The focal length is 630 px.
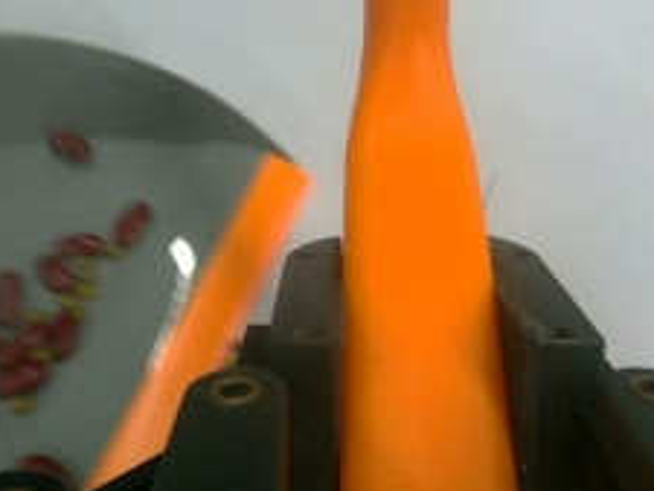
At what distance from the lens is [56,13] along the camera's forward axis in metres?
0.255

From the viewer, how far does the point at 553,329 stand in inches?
3.00

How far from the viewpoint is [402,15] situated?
119 millimetres

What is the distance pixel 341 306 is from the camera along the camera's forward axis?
9.0cm

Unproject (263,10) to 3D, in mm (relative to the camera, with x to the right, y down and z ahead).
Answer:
(-26, -96, 261)

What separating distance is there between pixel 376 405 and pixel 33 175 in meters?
0.174

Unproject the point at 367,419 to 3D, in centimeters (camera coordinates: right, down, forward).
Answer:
(0.5, 2.2, 8.0)

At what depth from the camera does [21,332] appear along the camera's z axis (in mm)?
185

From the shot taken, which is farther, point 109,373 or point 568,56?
point 568,56

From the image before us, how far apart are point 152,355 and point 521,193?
5.24 inches

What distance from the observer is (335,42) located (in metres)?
0.253

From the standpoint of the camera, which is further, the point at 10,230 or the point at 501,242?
the point at 10,230

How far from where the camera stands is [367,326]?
0.285ft

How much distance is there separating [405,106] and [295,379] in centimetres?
5.9

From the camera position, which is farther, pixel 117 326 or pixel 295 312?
pixel 117 326

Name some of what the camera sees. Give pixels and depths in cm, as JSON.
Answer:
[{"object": "beans", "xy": [27, 329], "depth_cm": 18.6}]

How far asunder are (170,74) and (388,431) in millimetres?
195

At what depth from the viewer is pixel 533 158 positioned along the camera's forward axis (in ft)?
0.746
